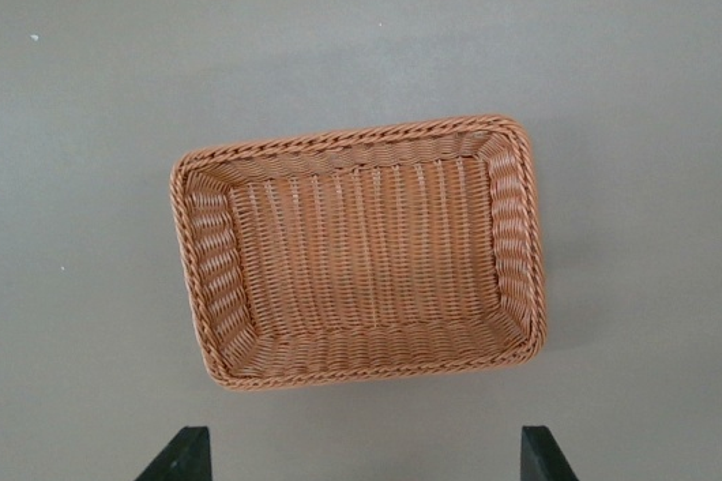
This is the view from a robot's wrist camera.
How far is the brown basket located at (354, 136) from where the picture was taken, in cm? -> I'd estimate 49.1 cm.
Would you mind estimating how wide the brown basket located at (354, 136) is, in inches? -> I'd put it at 9.5 in.
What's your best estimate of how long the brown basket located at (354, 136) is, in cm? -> It's 34.5 cm long.
